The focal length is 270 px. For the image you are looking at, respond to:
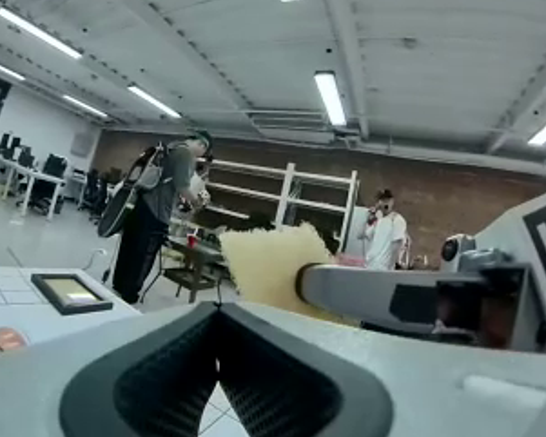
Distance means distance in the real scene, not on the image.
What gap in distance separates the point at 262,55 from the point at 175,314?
3426mm

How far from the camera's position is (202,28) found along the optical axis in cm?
250.1

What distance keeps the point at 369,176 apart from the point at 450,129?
143.7cm

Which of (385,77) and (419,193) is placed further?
(419,193)

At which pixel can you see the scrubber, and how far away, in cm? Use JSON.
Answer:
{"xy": [271, 254], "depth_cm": 17.6}

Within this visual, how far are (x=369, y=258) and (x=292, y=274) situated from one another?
10.457 feet

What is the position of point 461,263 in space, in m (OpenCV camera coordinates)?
(0.133, 0.035, 0.184)

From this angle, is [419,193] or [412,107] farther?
[419,193]

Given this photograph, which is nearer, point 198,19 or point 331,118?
point 198,19

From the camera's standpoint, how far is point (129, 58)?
3.181m

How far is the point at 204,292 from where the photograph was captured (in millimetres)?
2822

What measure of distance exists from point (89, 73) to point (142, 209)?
136.31 inches

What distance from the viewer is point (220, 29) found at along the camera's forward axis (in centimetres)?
250.7

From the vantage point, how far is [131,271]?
1.799m

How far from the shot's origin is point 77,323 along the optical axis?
1.264ft

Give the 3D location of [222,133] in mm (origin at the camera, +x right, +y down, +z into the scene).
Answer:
(-909, -1565, 4792)

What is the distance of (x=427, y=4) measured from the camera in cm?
173.7

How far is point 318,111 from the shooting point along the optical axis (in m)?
4.031
